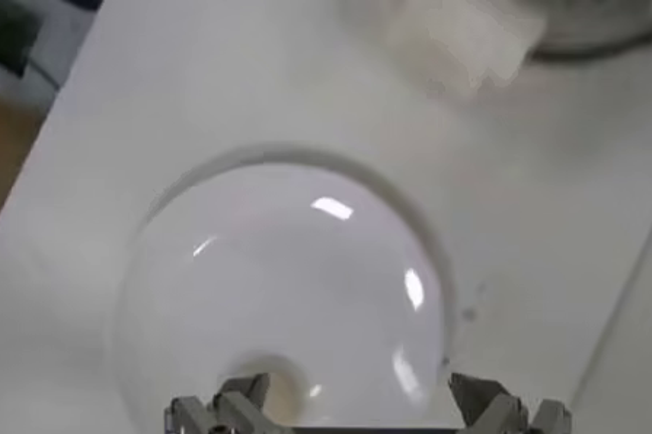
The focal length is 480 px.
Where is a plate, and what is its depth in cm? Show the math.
Pixel: (277, 278)
Edge pixels: (124, 294), (441, 294)
Apparent span = 441 - 124 = 317 px
True span ≈ 30.7 cm
Distance from the camera = focal length * true span / apparent span = 480 * 30.7 / 317 = 46.5 cm
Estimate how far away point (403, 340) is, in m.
0.481
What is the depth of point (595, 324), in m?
0.518
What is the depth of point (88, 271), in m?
0.442
